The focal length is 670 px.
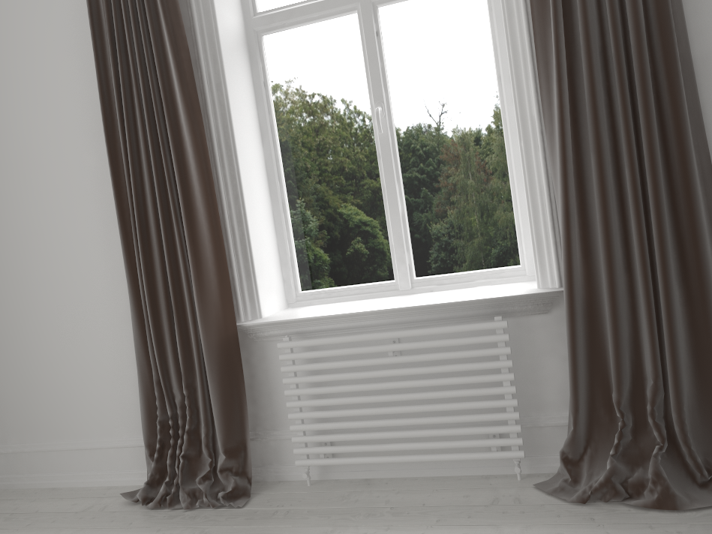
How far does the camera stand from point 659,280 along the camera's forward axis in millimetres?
2145

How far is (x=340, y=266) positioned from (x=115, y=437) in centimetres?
128

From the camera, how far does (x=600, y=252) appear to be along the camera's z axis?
2234mm

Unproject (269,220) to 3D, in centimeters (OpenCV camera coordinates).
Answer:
(-39, -21, 297)

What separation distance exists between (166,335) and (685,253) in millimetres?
1948

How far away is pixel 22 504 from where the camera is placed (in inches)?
115

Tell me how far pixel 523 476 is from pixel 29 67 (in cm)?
268

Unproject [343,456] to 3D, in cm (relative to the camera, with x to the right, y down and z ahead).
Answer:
(-5, 77, 269)

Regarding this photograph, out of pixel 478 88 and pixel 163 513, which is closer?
pixel 163 513

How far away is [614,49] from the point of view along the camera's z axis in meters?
2.14

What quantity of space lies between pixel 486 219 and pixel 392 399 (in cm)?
86

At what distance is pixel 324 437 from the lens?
8.49 ft

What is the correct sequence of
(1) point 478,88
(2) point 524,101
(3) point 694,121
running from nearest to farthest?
(3) point 694,121, (2) point 524,101, (1) point 478,88

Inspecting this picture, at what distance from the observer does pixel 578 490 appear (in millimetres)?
2241

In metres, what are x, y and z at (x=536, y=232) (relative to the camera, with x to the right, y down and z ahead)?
(0.66, -0.12, 2.43)

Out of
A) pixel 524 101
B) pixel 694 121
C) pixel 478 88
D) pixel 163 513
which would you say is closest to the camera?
pixel 694 121

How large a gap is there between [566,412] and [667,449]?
1.17 ft

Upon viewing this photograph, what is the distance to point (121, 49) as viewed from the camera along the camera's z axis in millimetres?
2649

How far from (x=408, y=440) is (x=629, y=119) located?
1.41m

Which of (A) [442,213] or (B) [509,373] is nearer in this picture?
(B) [509,373]

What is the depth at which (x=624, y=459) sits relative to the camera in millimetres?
2202

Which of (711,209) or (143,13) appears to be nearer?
(711,209)

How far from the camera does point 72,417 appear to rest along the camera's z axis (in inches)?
120
